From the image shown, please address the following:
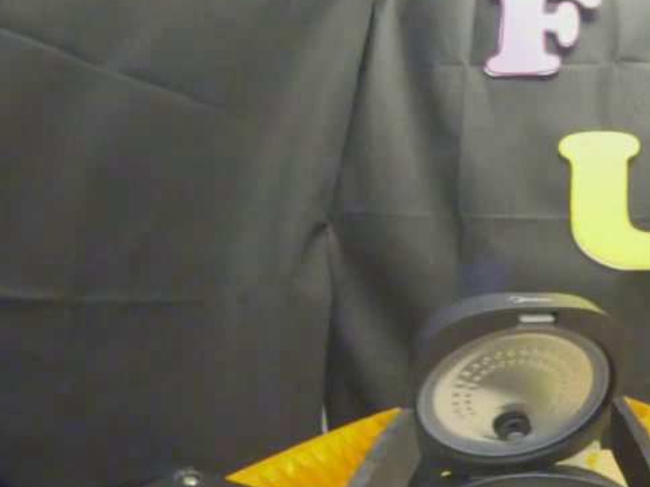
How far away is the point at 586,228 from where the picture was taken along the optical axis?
2.389ft

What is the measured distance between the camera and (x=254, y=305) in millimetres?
911

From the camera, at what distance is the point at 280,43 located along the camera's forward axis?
36.09 inches

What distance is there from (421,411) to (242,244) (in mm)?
572

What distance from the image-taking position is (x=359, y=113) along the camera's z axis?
107.1 centimetres

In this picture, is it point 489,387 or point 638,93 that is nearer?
point 489,387

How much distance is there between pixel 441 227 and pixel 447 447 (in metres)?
0.591

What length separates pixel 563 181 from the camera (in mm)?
768

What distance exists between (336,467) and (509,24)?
44.25 inches

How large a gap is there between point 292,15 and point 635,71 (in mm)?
849

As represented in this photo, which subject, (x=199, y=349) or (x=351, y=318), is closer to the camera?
(x=199, y=349)

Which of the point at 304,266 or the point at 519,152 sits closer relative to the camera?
the point at 519,152

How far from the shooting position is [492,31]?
0.906 meters

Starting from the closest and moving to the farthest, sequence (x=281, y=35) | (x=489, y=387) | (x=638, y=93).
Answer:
(x=489, y=387) < (x=638, y=93) < (x=281, y=35)

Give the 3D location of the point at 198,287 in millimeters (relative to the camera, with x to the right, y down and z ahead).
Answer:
(-253, 98, 808)

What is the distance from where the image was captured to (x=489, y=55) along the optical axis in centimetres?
90.2

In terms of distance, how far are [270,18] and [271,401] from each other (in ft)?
3.142

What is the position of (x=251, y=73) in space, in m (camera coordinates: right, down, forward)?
(-0.190, -0.397, 0.870)

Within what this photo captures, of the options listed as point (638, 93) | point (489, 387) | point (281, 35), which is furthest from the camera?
point (281, 35)

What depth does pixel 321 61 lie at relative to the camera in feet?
3.344

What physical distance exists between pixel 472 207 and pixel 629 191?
342 mm

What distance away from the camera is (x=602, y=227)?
70.9cm

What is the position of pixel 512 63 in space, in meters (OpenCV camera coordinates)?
(0.417, -0.492, 0.864)
